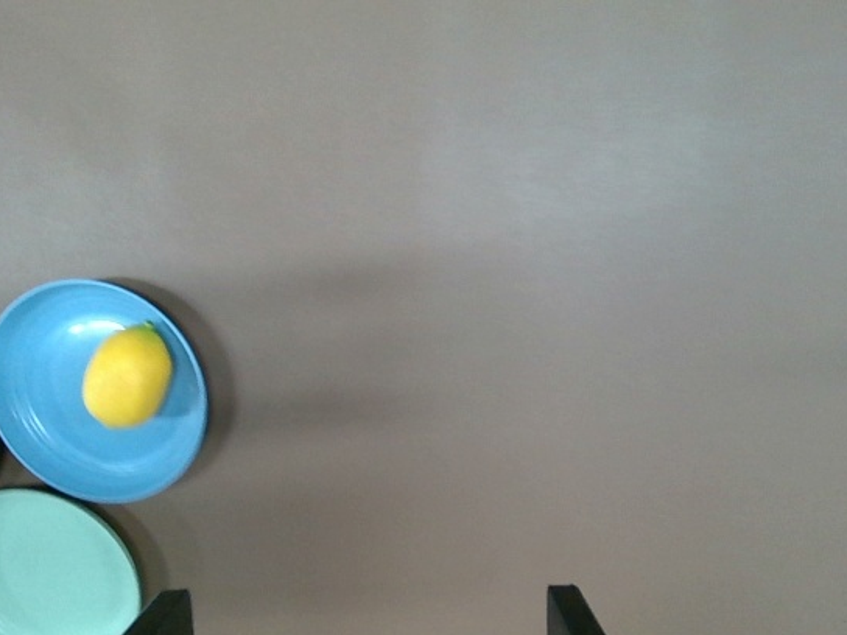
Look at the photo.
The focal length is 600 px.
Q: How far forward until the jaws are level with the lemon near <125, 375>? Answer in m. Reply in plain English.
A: Along the gripper's pointing direction, the lemon near <125, 375> lies ahead of the fingertips by 0.315 m.
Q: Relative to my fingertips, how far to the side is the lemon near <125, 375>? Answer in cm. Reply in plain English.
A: In the left-right direction, the lemon near <125, 375> is displaced from the claw by 21.2 cm to the left.
